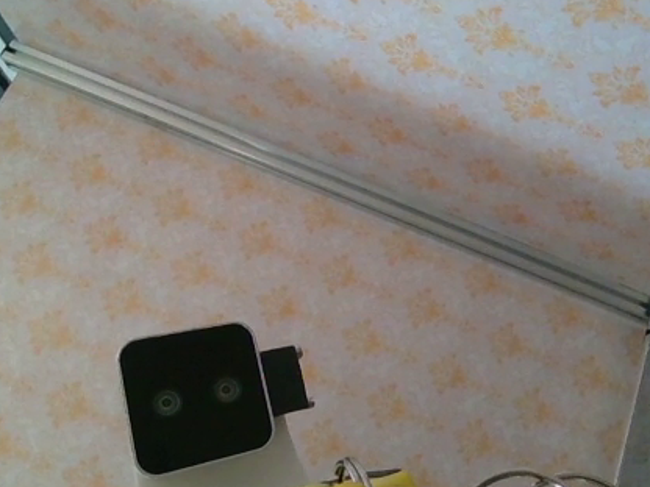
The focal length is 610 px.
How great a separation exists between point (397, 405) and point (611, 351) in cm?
31.6

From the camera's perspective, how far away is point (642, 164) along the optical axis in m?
0.58

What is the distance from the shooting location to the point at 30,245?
835mm

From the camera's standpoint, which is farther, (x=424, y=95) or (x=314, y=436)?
(x=314, y=436)

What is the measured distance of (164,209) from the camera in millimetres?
860

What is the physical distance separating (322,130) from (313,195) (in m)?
0.12

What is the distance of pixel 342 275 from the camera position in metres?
0.84

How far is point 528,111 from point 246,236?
0.42 metres

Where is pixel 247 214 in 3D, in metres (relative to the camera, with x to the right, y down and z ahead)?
(-0.105, -0.039, 0.862)

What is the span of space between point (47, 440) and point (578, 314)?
0.71 m

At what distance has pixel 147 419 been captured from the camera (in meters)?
0.18

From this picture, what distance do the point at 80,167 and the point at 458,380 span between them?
0.59 metres

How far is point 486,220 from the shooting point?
32.27 inches

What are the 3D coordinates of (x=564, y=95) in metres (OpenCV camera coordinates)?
(0.220, -0.136, 0.551)

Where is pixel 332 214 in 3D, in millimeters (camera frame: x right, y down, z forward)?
(11, -40, 868)

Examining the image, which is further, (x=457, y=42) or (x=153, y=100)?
(x=153, y=100)

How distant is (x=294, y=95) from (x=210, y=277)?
0.863 ft

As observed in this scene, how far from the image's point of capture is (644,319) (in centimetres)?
81.4

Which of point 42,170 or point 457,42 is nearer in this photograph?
point 457,42

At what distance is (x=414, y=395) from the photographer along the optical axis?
2.583 ft

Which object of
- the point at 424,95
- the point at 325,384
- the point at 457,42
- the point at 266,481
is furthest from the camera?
the point at 325,384

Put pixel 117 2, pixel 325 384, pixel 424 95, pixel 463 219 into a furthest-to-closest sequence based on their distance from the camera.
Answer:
pixel 463 219 > pixel 325 384 > pixel 117 2 > pixel 424 95

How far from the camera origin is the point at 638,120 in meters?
0.54
